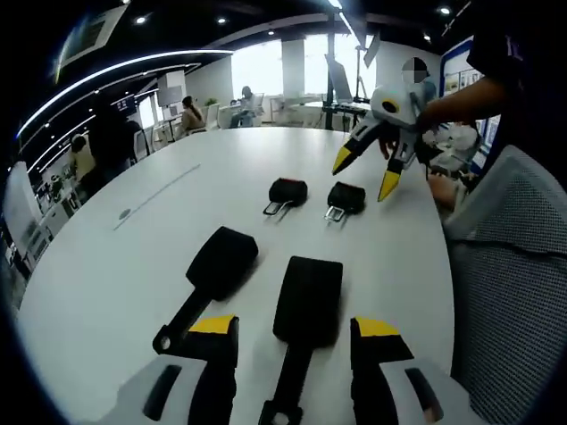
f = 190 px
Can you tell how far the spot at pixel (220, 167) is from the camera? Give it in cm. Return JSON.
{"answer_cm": 42.0}

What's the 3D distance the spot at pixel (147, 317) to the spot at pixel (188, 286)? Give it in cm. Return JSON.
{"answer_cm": 6.2}

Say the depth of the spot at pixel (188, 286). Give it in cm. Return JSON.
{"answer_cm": 17.6}

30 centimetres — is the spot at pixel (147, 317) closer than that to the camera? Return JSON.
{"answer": true}

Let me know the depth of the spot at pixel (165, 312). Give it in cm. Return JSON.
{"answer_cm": 14.8}

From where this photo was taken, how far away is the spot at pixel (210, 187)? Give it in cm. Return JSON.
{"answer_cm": 34.3}

